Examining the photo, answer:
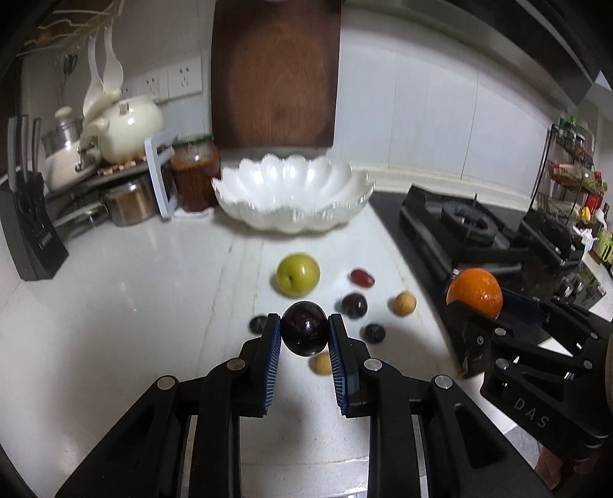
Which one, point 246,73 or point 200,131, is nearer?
point 246,73

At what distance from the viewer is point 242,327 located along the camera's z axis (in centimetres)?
23.4

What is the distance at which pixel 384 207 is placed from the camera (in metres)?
0.453

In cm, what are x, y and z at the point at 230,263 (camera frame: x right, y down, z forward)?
(-10.0, 0.5, 31.3)

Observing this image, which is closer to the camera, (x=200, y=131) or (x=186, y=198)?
(x=186, y=198)

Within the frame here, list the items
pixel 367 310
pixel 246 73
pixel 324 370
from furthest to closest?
pixel 246 73
pixel 367 310
pixel 324 370

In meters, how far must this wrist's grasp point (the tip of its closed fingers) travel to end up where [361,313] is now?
0.124

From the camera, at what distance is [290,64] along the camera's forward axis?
356 millimetres

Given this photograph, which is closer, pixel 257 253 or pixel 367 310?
pixel 367 310

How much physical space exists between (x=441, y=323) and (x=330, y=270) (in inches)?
6.17

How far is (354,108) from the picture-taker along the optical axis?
1.468 feet

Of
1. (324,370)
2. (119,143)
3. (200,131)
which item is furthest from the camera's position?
(200,131)

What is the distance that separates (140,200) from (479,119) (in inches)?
34.26

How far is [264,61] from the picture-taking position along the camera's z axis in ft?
1.142

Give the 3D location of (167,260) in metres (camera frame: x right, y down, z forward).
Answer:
(-0.206, 0.001, 0.315)

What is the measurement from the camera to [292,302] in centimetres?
26.3

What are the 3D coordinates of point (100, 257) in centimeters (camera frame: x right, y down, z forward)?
(-37.7, -0.6, 31.8)

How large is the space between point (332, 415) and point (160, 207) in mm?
419

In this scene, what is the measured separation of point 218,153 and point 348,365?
445 millimetres

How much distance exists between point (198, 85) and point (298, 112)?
9.53 inches

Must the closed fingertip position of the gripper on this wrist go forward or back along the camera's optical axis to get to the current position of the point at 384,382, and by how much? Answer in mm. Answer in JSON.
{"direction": "back", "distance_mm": 67}

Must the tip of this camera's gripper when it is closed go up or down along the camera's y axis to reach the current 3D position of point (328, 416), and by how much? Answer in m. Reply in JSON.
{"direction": "down", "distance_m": 0.094}

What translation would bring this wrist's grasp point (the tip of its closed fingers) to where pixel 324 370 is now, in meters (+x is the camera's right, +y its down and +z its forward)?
(0.018, 0.059, 0.055)

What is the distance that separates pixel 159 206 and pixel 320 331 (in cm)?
39.6

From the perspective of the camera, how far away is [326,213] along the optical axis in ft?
1.007

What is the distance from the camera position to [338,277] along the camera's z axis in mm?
296

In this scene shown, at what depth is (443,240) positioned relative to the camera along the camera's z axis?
0.305 metres
